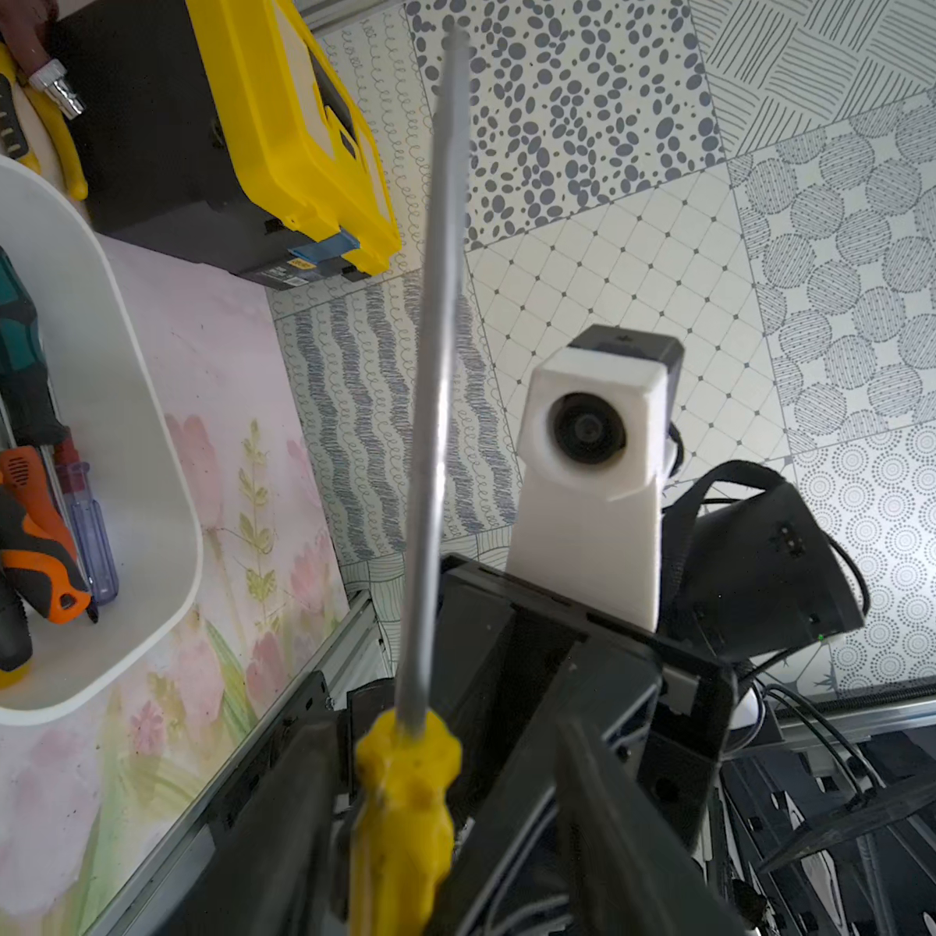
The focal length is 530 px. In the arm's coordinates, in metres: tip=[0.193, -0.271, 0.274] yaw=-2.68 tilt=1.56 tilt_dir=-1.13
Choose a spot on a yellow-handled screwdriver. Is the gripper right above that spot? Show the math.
Yellow-handled screwdriver: pixel (412, 863)
Spot straight below the gripper: (447, 752)
Gap right in the image ~ 0.004 m
Gap up in the image ~ -0.013 m
Image right, in the arm's axes = (cos(yaw), sin(yaw)) = (cos(-2.68), sin(-2.68)) = (-0.895, -0.445)
Image up, in the arm's axes = (-sin(yaw), cos(yaw)) = (0.445, -0.895)
Move = gap right * image right + gap up * image up = 0.004 * (-0.895, -0.445) + (-0.013) * (0.445, -0.895) = (-0.009, 0.010) m
Goal = tip + move = (0.193, -0.271) + (-0.009, 0.010) = (0.184, -0.261) m
Distance to move = sqrt((-0.009)**2 + 0.010**2) = 0.013 m
Lined up (within 0.02 m)? 0.013 < 0.02, so yes
